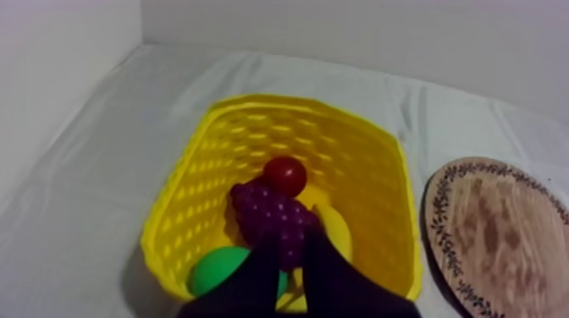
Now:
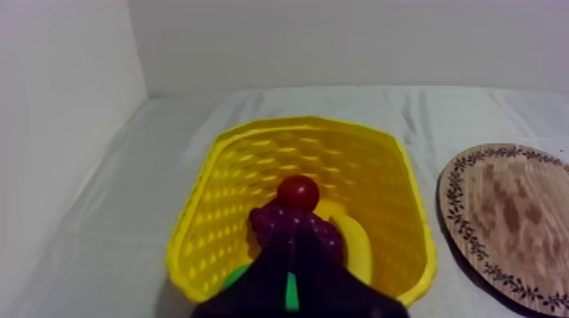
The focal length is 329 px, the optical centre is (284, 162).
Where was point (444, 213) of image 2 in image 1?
[427, 221]
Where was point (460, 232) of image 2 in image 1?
[440, 244]
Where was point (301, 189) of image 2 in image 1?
[289, 172]
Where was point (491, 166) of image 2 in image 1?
[480, 180]
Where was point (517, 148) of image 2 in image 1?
[508, 168]
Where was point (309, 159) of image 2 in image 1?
[303, 142]
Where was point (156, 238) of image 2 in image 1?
[130, 198]
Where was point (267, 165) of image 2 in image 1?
[258, 140]
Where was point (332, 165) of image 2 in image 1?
[325, 152]
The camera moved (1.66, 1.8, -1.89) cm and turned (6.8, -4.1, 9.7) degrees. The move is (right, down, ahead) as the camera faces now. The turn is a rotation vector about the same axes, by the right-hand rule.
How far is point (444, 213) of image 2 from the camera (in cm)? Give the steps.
Same point in image 1: (427, 221)
Lens distortion: too large to triangulate
Estimated depth ≈ 35.5 cm
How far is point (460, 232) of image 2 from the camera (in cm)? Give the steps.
Same point in image 1: (440, 244)
Lens distortion: too large to triangulate
Estimated depth ≈ 33.0 cm
